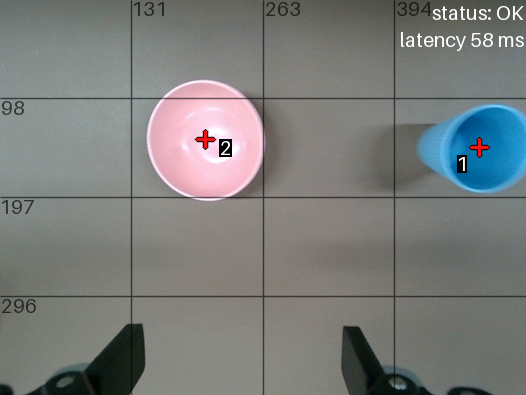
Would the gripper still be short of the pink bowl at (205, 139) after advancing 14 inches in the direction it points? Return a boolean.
false
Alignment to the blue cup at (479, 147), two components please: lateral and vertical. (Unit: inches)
10.1 inches right, then 4.2 inches up
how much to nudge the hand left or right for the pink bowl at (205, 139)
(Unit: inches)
2.6 inches left
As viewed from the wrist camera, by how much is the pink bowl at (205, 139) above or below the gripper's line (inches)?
4.6 inches up
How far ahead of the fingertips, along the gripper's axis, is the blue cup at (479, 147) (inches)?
~9.2 inches
